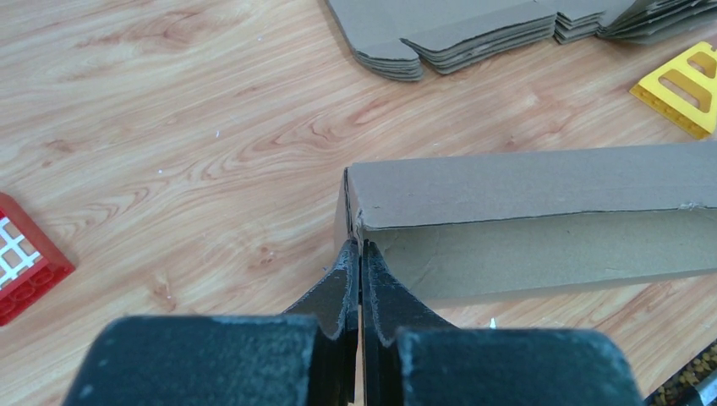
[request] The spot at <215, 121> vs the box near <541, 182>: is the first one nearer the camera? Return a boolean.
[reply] False
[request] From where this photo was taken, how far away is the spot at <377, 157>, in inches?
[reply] Around 14.6 in
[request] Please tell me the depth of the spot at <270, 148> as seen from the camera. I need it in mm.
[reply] Around 364 mm
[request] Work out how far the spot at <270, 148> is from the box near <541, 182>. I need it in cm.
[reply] Around 27.2 cm
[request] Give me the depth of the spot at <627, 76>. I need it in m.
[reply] Around 0.439 m
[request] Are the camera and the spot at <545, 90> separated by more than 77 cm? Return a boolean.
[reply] False
